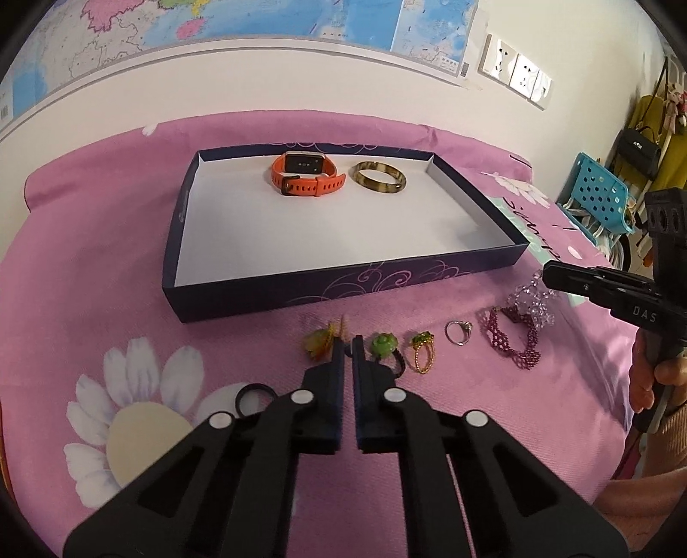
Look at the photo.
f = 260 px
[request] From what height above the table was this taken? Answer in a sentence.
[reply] The camera is at 134mm.
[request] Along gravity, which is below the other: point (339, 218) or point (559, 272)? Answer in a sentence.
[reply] Point (339, 218) is lower.
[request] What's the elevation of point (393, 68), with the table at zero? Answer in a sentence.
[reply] It's 126mm up.
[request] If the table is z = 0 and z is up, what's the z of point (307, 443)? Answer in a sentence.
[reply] Its height is 52mm.
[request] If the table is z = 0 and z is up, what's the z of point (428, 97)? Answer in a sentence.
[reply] Its height is 92mm.
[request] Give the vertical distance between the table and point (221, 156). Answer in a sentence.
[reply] Its height is 18mm.
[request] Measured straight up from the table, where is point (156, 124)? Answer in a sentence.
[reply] Its height is 41mm.
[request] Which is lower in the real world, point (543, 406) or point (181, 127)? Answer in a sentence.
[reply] It's point (543, 406).
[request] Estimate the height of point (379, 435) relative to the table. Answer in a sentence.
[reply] Its height is 57mm.
